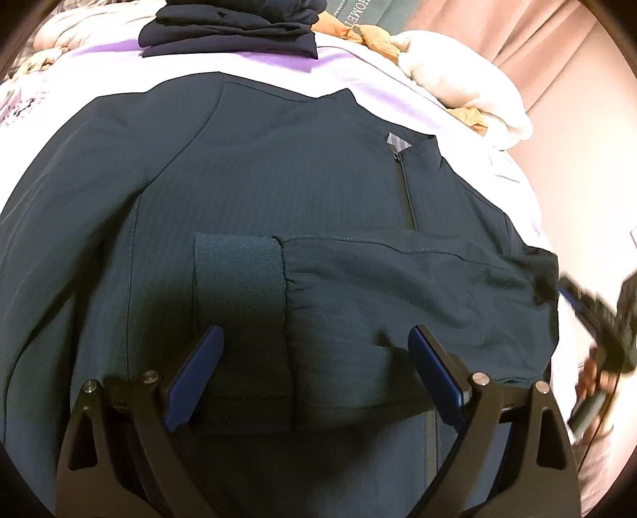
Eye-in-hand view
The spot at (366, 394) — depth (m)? 0.104 metres or so.
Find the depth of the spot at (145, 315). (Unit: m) The depth is 0.082 metres.
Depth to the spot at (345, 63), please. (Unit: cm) Looks like 31.3 centimetres.
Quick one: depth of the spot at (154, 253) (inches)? The depth is 3.7 inches.
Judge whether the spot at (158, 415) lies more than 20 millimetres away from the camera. yes
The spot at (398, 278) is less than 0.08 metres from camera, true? no
